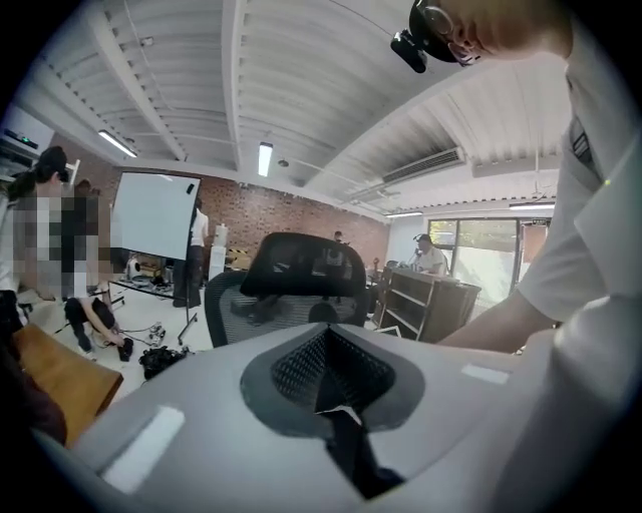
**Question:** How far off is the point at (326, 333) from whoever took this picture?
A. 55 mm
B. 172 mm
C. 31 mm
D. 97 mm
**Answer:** D. 97 mm

